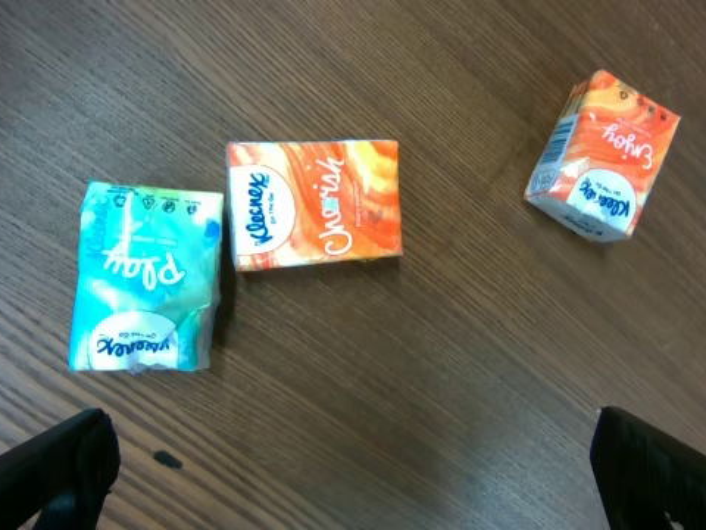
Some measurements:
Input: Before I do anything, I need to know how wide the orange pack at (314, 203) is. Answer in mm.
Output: approx. 50 millimeters
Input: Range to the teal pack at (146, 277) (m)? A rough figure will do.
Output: approx. 0.17 meters
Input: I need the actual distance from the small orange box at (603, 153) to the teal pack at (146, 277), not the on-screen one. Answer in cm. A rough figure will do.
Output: approx. 22 centimeters
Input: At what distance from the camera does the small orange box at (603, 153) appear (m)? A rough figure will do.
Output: approx. 0.23 meters
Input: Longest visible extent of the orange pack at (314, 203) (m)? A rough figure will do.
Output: approx. 0.07 meters
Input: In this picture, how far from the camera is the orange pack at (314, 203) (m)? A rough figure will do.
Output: approx. 0.20 meters
